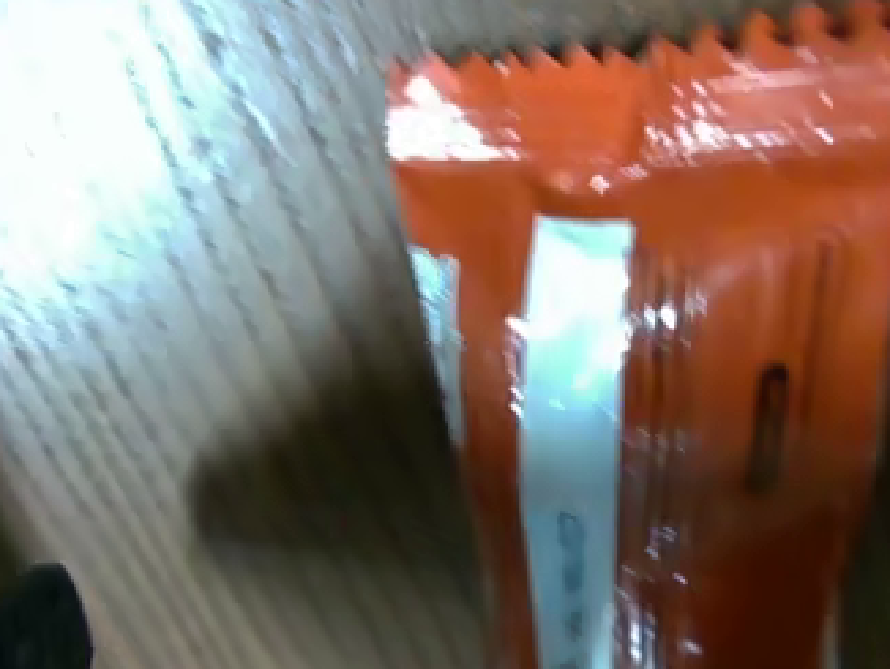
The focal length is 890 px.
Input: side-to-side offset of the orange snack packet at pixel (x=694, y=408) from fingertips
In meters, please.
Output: 0.018 right
